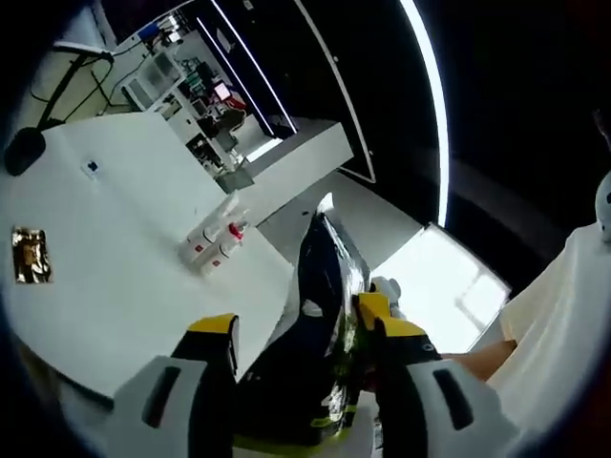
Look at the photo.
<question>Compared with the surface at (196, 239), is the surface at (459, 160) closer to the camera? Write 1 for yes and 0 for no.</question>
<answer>0</answer>
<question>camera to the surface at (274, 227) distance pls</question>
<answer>3.76 m</answer>
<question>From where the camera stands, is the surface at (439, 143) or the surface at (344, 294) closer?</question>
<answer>The surface at (344, 294)</answer>
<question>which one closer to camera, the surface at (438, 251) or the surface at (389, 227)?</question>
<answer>The surface at (438, 251)</answer>
